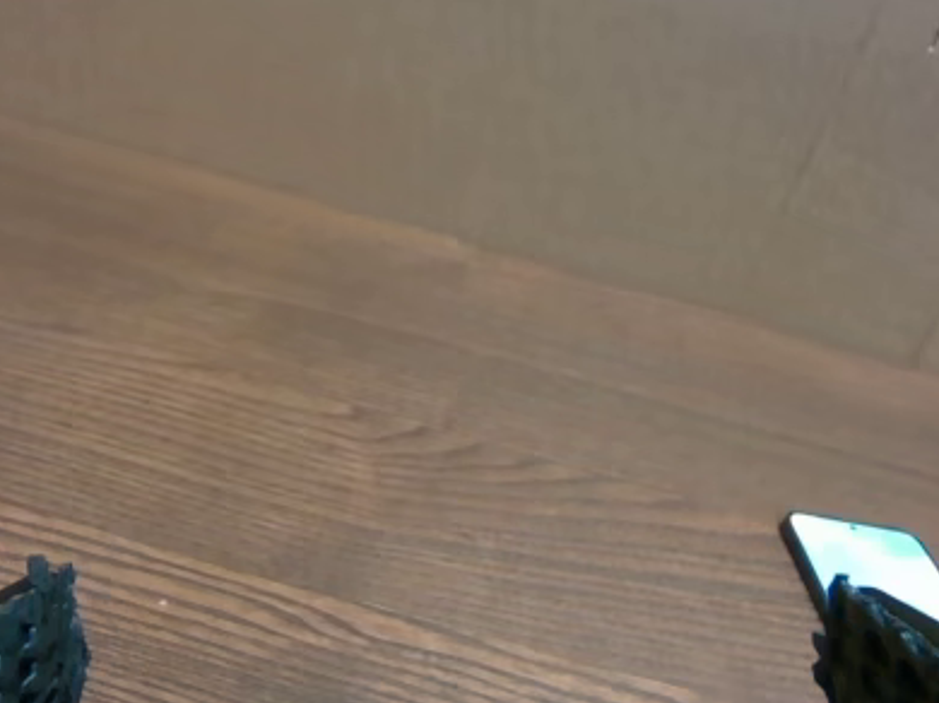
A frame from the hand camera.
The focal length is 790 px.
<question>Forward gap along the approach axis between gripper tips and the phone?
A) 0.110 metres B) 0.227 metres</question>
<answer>B</answer>
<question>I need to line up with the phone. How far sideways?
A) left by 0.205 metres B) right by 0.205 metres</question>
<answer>B</answer>
